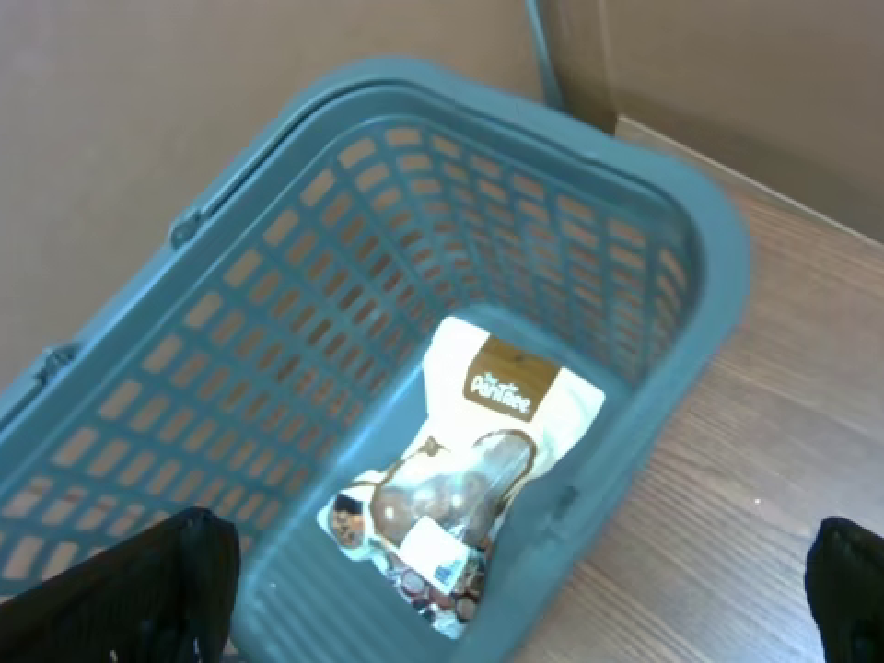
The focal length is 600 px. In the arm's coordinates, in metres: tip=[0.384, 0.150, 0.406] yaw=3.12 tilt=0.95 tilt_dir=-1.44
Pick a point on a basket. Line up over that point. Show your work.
Basket: at (426, 201)
Where the gripper would land: (623, 623)
Error right in the image: about -0.119 m
Error up in the image: about 0.279 m
Image right, in the arm's axes = (cos(yaw), sin(yaw)) = (cos(3.12), sin(3.12)) = (-1.000, 0.022)
Image up, in the arm's axes = (-sin(yaw), cos(yaw)) = (-0.022, -1.000)
Move = error right * image right + error up * image up = -0.119 * (-1.000, 0.022) + 0.279 * (-0.022, -1.000) = (0.113, -0.282) m
New position = tip + move = (0.384, 0.150) + (0.113, -0.282) = (0.497, -0.132) m
Distance to move = sqrt(0.113^2 + (-0.282)^2) = 0.304 m
Lined up before moving (within 0.02 m)? 0.304 >= 0.02, so no
